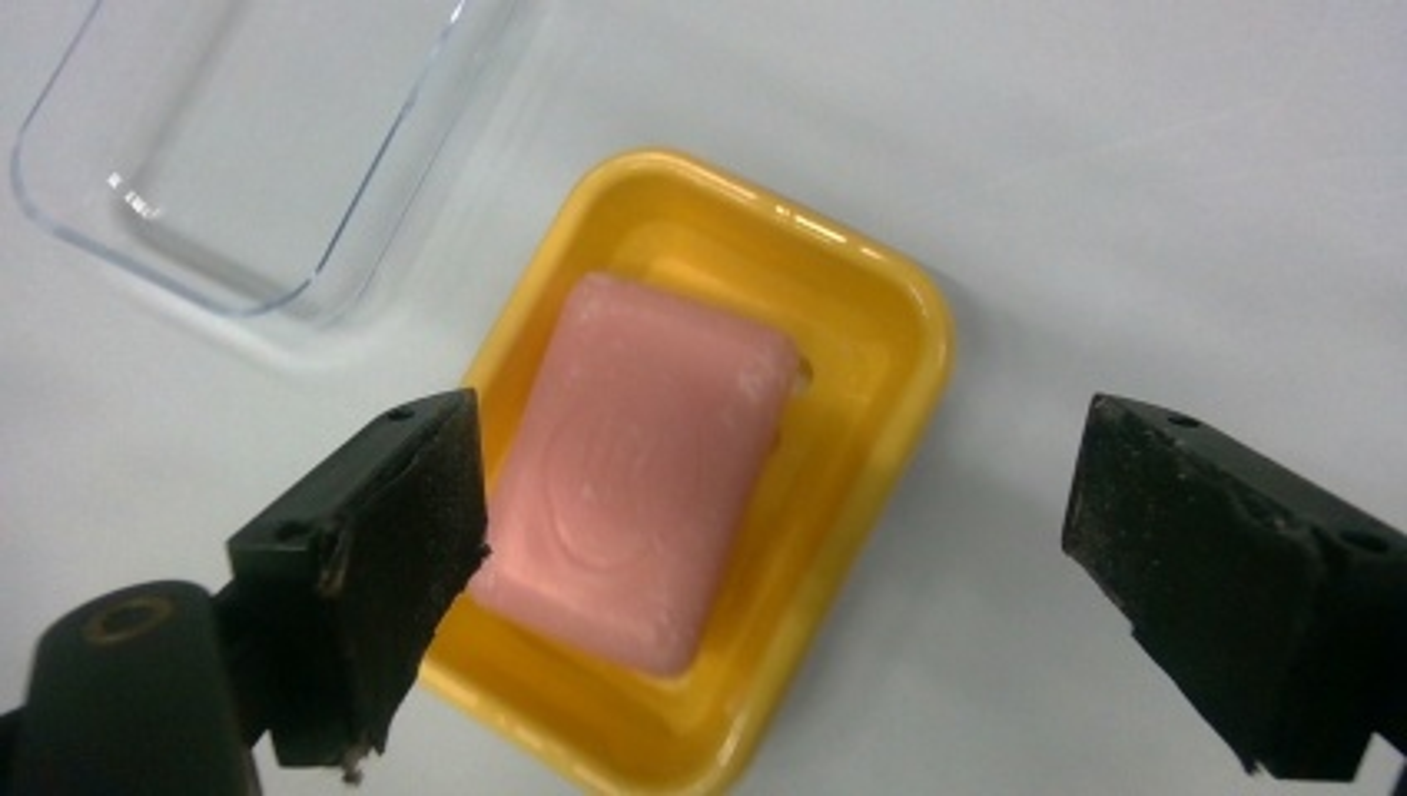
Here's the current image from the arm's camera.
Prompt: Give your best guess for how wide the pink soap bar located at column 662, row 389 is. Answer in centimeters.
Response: 4.9 cm

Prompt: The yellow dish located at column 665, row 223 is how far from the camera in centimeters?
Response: 17.5 cm

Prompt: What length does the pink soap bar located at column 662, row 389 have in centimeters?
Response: 7.4 cm

